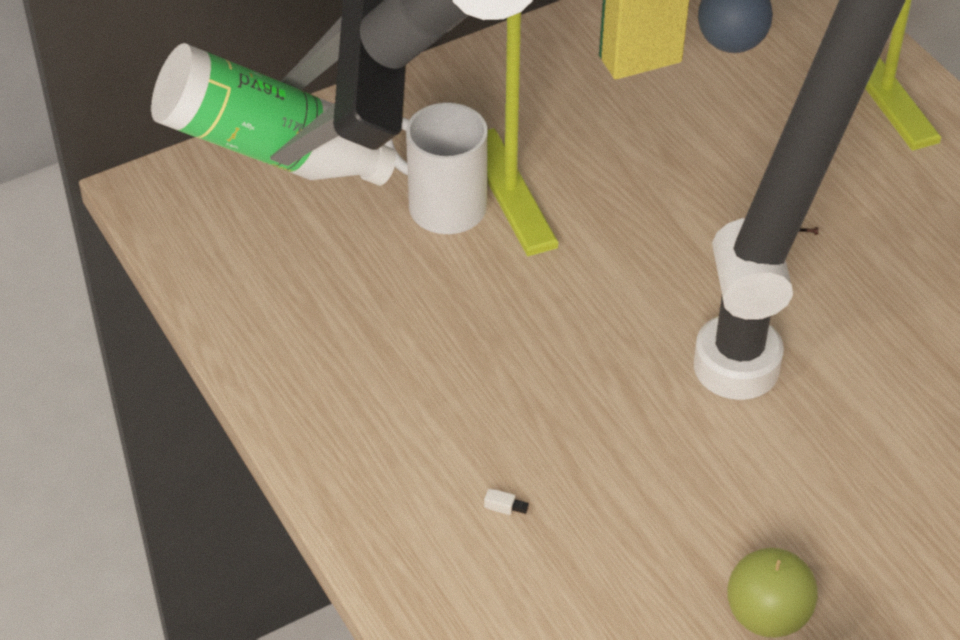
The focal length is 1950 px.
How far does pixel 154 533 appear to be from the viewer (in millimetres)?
2245

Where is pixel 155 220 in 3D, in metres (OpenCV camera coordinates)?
(-0.297, -0.091, 1.784)

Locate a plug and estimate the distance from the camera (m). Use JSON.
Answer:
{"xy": [504, 502], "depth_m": 1.560}

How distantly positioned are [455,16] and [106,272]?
0.762 metres

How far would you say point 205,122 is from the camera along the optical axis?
1.369m

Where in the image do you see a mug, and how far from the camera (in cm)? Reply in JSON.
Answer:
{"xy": [445, 180], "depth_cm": 172.2}

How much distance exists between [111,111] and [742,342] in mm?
616

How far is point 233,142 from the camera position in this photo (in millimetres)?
1388

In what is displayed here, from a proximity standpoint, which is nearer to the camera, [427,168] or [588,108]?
[427,168]

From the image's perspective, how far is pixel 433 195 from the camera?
5.705 feet

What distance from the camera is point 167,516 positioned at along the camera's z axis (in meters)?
2.236

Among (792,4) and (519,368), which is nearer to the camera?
(519,368)

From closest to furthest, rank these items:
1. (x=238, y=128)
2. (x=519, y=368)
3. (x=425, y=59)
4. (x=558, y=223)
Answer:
(x=238, y=128) → (x=519, y=368) → (x=558, y=223) → (x=425, y=59)

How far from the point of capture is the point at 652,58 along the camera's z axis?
1742 mm

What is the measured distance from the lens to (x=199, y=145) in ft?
6.067

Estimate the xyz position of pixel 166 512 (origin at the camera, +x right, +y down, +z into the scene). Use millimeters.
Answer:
(-359, 220, 2230)

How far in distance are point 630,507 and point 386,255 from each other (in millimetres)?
346

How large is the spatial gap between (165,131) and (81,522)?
95.0 cm

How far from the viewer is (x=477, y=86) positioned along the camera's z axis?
6.250 feet
